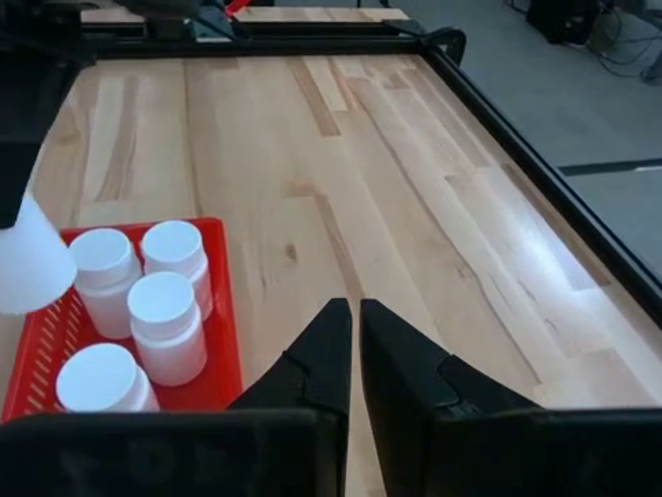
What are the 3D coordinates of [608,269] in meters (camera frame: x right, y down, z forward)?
(0.250, 0.019, 0.406)

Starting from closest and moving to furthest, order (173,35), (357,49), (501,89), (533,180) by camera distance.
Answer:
(533,180), (173,35), (357,49), (501,89)

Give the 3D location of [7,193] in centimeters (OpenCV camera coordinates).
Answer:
(-12.8, -2.1, 17.3)

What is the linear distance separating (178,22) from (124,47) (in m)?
0.077

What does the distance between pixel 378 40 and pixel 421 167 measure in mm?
290

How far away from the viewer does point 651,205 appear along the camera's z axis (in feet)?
6.403

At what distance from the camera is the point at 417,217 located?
0.426 meters

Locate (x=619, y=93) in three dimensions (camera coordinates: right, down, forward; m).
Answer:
(1.731, -0.929, 2.694)

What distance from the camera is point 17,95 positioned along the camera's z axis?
162 millimetres

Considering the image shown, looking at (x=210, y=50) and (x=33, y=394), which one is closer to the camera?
(x=33, y=394)

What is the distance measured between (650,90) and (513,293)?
10.398 feet

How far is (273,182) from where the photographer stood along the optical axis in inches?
17.26

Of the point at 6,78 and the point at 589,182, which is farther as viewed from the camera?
the point at 589,182

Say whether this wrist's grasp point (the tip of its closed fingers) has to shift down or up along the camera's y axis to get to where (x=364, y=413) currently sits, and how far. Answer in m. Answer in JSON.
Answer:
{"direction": "down", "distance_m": 0.097}

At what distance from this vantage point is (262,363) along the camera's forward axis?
0.305 metres

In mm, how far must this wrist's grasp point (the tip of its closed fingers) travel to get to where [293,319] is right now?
229

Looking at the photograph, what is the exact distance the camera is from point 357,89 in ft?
1.935

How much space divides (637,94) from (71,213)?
3.239 m

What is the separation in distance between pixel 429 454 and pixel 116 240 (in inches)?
10.06

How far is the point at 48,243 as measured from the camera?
0.202m

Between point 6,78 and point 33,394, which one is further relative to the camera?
point 33,394

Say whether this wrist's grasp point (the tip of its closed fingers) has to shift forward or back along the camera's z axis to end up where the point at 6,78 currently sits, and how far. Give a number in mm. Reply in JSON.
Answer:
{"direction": "forward", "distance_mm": 49}

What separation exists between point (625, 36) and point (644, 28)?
0.115 metres

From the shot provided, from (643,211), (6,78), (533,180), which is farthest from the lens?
(643,211)

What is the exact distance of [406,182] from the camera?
1.515 feet

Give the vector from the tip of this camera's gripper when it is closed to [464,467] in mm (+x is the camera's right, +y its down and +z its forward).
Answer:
(7, 8, -57)

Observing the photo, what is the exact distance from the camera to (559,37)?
3099mm
